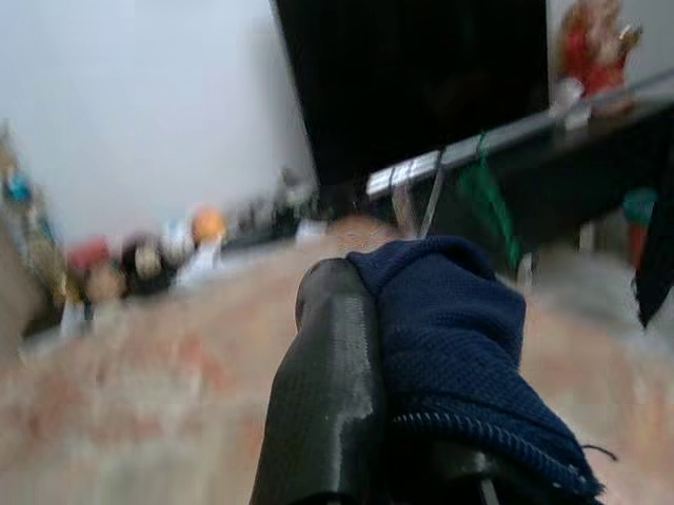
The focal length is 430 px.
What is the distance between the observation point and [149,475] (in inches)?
14.50

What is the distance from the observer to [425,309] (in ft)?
0.24

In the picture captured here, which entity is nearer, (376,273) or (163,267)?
(376,273)

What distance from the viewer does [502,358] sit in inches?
2.59

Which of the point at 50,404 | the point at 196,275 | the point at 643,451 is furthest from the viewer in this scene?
the point at 196,275

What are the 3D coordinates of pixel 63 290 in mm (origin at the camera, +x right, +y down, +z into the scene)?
(-694, 98, 1058)

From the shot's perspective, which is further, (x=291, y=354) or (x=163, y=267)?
(x=163, y=267)

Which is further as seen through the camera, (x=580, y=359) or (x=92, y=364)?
(x=92, y=364)

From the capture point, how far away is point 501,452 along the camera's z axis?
6.3 centimetres

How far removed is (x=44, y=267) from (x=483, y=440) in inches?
48.45

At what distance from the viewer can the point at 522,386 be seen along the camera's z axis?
0.210ft

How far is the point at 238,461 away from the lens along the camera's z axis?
361 millimetres

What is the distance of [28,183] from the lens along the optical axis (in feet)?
3.48

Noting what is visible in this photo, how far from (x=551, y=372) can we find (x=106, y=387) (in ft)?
1.57

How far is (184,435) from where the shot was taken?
401 millimetres

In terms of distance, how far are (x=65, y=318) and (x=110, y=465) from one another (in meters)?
0.65

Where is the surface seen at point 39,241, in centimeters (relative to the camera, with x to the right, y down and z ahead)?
(-72.9, -2.5, 102.1)

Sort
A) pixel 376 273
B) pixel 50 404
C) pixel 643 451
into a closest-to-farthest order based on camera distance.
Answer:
pixel 376 273, pixel 643 451, pixel 50 404

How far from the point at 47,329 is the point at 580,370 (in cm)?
95.2

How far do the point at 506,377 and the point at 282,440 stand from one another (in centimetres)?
3.5

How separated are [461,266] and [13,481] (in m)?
0.50

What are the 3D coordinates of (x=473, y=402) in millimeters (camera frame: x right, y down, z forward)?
(19, 22, 62)

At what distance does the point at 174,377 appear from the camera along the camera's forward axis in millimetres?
488
